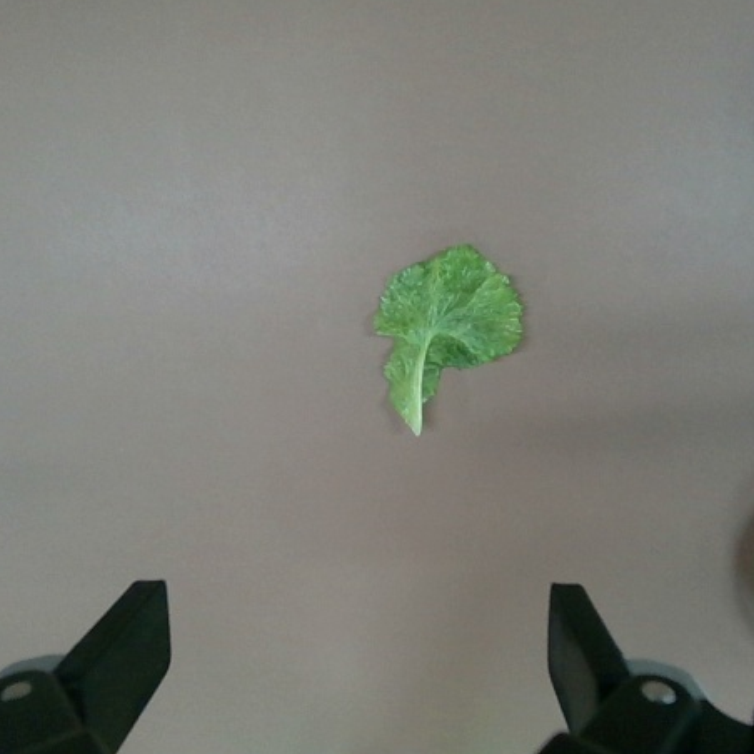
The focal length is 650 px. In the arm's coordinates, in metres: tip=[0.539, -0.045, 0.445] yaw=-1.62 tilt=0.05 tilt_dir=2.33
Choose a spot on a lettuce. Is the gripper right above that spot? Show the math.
Lettuce: at (451, 311)
Going straight down, the gripper lands at: (404, 384)
Gap right in the image: about 0.043 m
Gap up in the image: about 0.066 m
Image right, in the arm's axes = (cos(yaw), sin(yaw)) = (cos(-1.62), sin(-1.62)) = (-0.049, -0.999)
Image up, in the arm's axes = (-sin(yaw), cos(yaw)) = (0.999, -0.049)
Move = gap right * image right + gap up * image up = 0.043 * (-0.049, -0.999) + 0.066 * (0.999, -0.049) = (0.064, -0.046) m
Goal = tip + move = (0.539, -0.045) + (0.064, -0.046) = (0.603, -0.091) m
Distance to move = sqrt(0.064^2 + (-0.046)^2) = 0.079 m
Lined up (within 0.02 m)? 0.079 >= 0.02, so no
